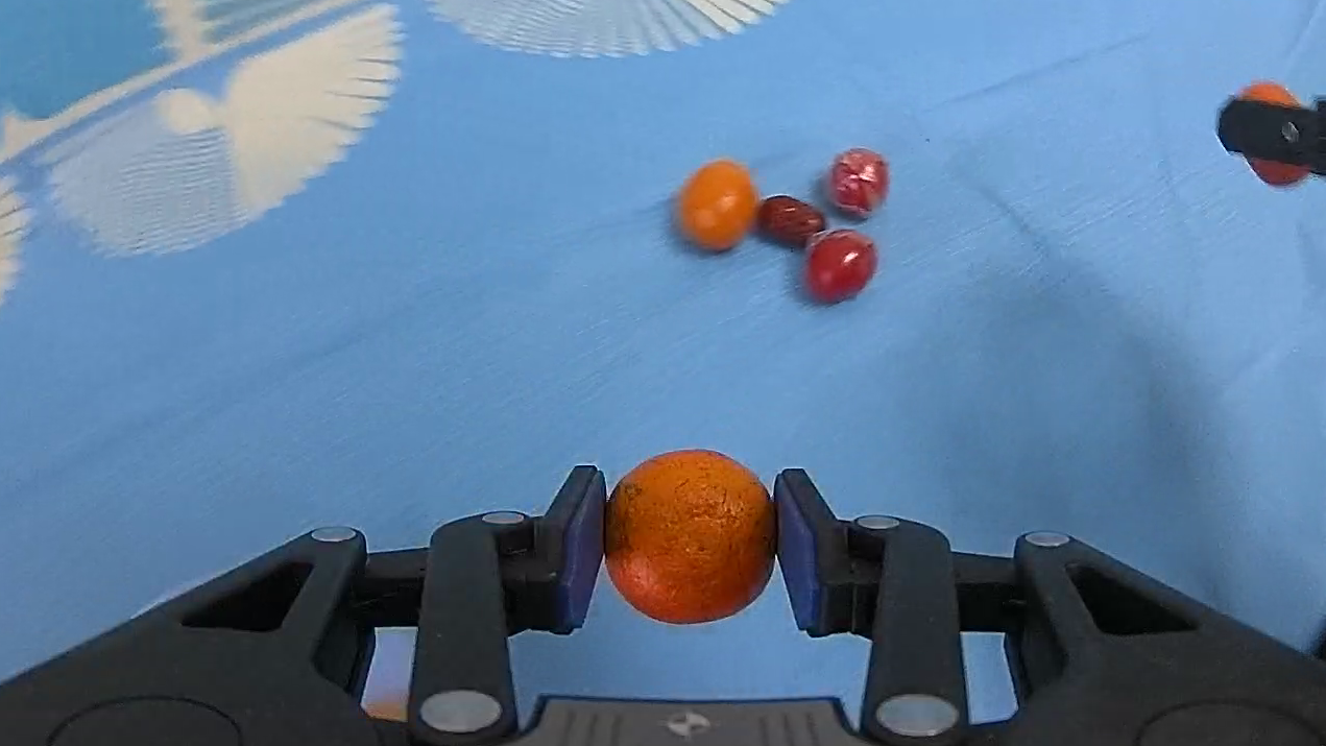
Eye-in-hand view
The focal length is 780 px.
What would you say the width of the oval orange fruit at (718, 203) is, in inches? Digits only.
1.5
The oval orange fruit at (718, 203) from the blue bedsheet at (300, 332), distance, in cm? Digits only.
20.8
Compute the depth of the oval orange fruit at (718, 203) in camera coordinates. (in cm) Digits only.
34.3
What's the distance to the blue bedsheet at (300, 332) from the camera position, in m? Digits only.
0.339
